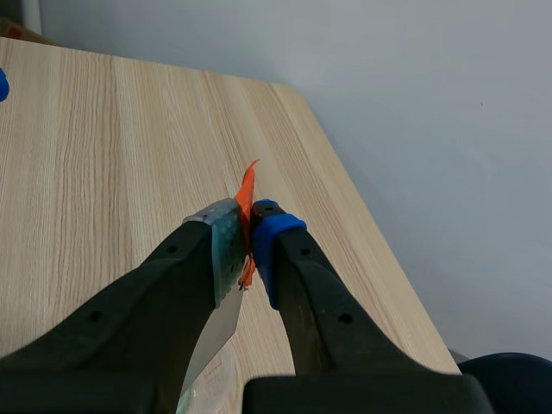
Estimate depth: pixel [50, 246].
36.0 centimetres
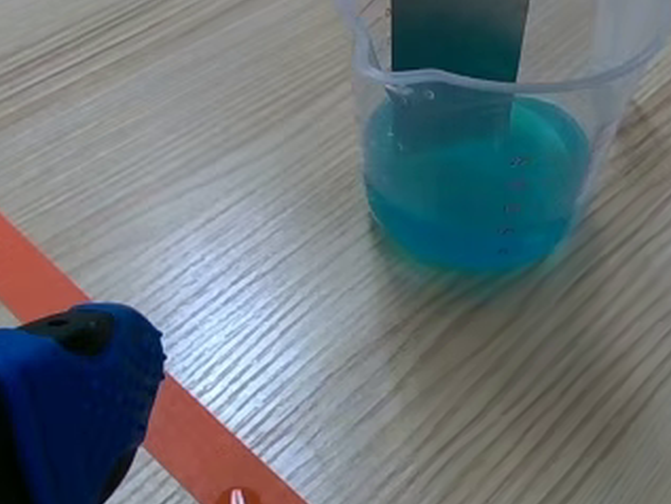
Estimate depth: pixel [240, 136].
32.1 centimetres
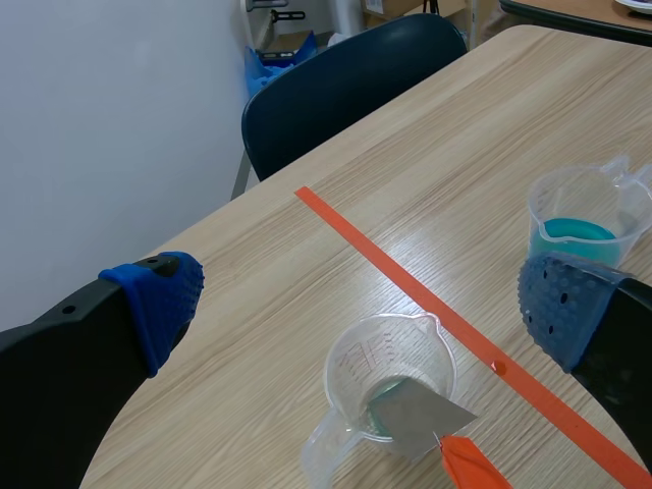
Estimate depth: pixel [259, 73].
210.7 centimetres
